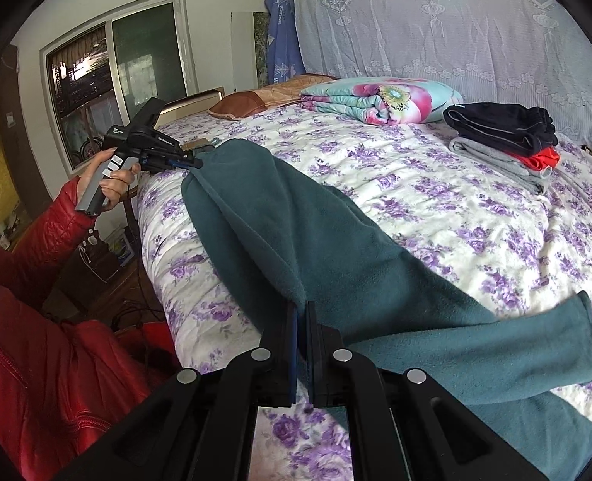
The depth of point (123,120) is 127.5 cm.
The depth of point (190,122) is 85.0 cm.
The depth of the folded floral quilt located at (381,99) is 49.2 cm.
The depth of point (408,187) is 30.6 cm.
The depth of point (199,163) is 37.7 cm.
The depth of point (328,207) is 24.9 cm.
